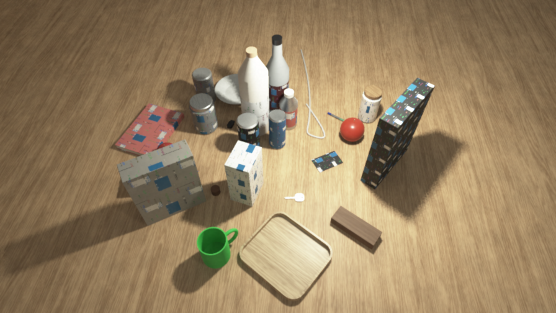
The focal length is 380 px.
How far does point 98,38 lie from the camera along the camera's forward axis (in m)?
1.578

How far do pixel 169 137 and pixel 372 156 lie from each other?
65.1 cm

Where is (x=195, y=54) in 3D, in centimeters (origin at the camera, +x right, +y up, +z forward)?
(-32.8, 40.7, 151.4)

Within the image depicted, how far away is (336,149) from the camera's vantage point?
122.0 cm

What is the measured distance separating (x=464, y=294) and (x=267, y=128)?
28.78 inches

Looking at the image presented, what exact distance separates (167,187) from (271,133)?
35.8 centimetres

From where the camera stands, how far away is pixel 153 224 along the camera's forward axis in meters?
1.058

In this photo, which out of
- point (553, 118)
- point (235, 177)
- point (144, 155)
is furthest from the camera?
point (553, 118)

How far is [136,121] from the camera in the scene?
1269 millimetres

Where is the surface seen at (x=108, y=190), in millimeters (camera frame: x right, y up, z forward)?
(-503, -102, 1124)

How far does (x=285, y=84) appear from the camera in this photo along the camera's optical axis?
118.7cm

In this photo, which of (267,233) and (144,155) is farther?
(267,233)

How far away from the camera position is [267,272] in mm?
972

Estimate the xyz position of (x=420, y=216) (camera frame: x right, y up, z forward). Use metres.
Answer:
(0.403, -0.169, 1.074)

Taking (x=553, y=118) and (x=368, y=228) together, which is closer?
(x=368, y=228)

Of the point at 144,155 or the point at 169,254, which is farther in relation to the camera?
the point at 169,254

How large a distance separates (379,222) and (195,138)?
0.634 metres

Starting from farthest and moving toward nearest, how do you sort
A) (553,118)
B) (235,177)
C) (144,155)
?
(553,118), (235,177), (144,155)

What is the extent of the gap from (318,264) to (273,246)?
0.412 feet

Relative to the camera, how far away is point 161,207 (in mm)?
1019

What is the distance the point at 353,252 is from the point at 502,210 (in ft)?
1.513

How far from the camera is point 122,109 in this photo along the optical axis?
1.328 m

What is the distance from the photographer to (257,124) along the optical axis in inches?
44.41
